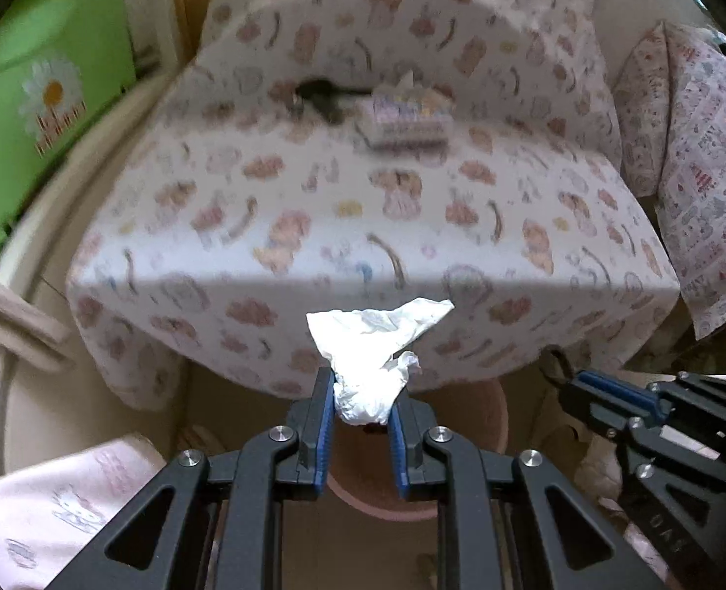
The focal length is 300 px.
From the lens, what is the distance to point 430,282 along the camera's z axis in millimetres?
166

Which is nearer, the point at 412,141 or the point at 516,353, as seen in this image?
the point at 412,141

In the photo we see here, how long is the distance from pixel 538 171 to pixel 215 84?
0.34 meters

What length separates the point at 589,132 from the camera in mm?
280

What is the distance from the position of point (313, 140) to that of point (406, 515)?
38.3 cm

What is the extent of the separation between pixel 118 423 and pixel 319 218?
374 mm

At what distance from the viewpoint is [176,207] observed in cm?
18.4

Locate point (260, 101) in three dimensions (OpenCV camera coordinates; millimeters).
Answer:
(-108, -207, 261)

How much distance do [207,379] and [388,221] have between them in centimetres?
51.5

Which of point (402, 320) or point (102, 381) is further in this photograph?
point (102, 381)

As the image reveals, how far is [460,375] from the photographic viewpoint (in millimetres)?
276

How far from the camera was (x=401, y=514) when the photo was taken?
0.865 ft

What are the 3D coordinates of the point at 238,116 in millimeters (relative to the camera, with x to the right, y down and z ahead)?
(-126, -184, 251)

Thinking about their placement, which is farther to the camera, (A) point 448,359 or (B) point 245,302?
(A) point 448,359

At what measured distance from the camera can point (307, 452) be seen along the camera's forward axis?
0.07m

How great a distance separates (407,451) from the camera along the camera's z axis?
0.07 m

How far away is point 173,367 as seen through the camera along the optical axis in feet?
1.12
